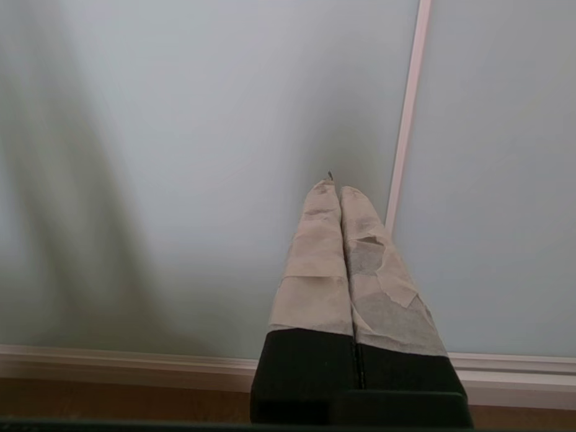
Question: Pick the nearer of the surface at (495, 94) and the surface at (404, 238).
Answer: The surface at (495, 94).

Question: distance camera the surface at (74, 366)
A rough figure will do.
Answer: 31 in.

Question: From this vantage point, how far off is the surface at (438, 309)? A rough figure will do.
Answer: 26 in.

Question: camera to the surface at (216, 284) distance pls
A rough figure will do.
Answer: 26 in.

